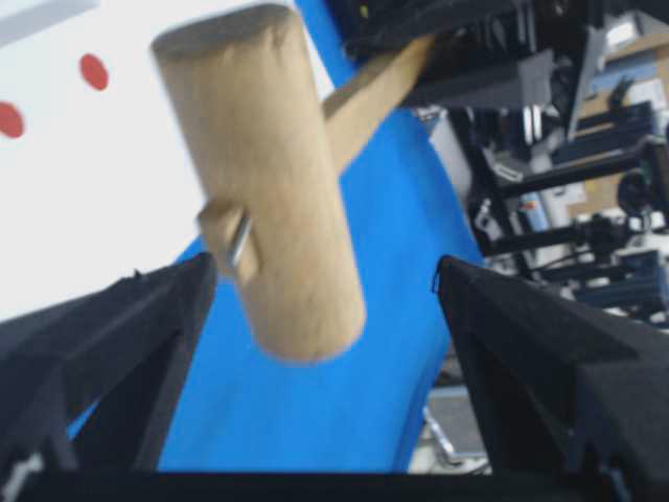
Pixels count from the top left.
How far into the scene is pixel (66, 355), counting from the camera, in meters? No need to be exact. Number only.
0.10
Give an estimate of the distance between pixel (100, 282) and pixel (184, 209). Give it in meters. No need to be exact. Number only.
0.08
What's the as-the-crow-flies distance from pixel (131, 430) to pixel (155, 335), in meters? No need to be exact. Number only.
0.02
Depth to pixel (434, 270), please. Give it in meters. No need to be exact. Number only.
0.71
